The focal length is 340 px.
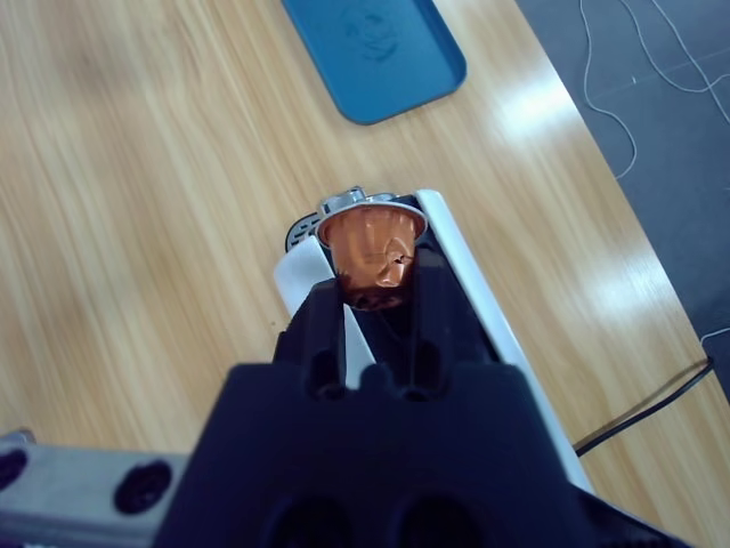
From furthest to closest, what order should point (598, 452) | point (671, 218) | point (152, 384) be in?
1. point (671, 218)
2. point (598, 452)
3. point (152, 384)

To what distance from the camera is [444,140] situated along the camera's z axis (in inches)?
15.69

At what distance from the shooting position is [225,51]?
0.378 meters

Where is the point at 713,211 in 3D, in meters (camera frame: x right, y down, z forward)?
(1.394, -0.318, 1.352)

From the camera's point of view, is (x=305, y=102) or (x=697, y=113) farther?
(x=697, y=113)

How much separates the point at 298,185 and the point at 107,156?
7.70 inches

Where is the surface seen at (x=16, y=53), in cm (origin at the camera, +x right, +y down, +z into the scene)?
(-39.8, -26.3, 34.7)

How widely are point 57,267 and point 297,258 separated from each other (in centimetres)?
32.6

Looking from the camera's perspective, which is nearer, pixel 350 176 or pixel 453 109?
pixel 350 176

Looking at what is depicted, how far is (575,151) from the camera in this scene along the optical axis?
1.378ft

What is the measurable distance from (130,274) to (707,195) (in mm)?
1952

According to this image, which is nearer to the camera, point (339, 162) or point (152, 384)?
point (152, 384)

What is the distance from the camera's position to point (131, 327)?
327mm

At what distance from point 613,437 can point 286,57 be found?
0.567m

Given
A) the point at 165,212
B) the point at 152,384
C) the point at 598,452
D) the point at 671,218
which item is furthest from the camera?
the point at 671,218

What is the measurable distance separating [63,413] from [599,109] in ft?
5.866

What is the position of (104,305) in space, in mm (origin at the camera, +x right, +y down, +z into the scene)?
(-262, 16, 326)

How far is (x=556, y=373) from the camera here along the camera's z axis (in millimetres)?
378

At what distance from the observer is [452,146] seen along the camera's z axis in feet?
1.309

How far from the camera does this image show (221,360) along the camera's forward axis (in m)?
0.334

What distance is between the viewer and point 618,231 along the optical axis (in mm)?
413

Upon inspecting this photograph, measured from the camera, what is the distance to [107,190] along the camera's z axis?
1.120 ft

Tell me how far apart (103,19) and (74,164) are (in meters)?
0.178
